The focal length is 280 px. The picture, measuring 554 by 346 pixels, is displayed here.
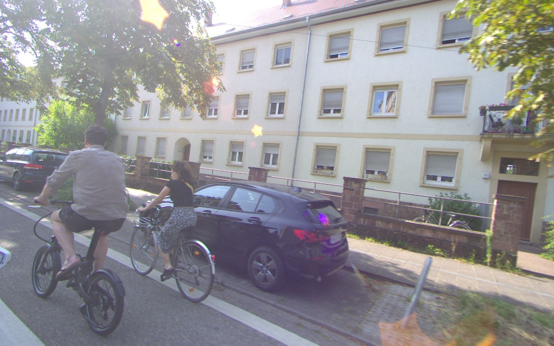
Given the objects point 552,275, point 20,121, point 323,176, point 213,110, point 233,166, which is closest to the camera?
point 552,275

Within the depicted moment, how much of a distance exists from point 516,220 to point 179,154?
2085cm

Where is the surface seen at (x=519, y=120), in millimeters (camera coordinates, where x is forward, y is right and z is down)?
(3722, 3153, -757)

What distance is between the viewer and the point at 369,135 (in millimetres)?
14136

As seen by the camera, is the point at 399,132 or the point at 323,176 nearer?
the point at 399,132

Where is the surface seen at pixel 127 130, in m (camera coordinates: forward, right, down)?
(25.56, -13.56, -4.38)

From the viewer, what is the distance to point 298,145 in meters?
16.2

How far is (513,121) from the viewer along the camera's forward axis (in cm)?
388

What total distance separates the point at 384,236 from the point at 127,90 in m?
9.29

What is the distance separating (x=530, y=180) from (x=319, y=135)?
9.04m

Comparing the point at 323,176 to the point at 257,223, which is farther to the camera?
the point at 323,176

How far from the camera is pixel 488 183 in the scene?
11.5m

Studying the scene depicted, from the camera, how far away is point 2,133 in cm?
4346

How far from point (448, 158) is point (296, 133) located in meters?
7.67

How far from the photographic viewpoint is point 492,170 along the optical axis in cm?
1144

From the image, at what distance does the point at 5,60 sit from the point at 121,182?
19432 mm

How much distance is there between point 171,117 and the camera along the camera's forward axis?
73.4 ft

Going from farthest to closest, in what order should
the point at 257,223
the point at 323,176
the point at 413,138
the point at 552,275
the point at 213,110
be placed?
the point at 213,110
the point at 323,176
the point at 413,138
the point at 552,275
the point at 257,223

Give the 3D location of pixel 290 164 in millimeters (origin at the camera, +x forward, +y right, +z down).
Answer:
(16403, 737, -896)

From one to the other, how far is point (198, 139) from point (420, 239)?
1691 centimetres

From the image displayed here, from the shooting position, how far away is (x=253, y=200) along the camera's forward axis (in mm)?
4460

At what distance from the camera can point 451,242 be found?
6.94m
